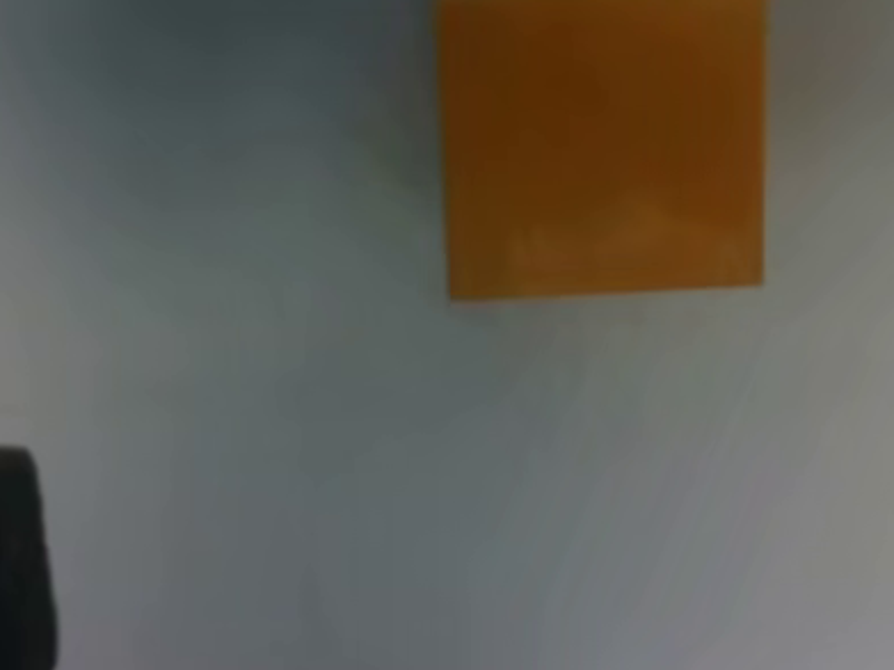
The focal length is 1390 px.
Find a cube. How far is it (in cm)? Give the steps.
Position in the image: (604, 115)
Edge pixels: (440, 125), (767, 108)
Size in the image = √((767 - 440)² + (125 - 108)²) = 327 px
Actual size ≈ 4.3 cm
Depth = focal length × actual size / size in the image = 1390 × 4.3 / 327 = 18.3 cm
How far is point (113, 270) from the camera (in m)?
0.23
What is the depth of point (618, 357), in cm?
24.1
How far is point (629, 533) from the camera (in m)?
0.25
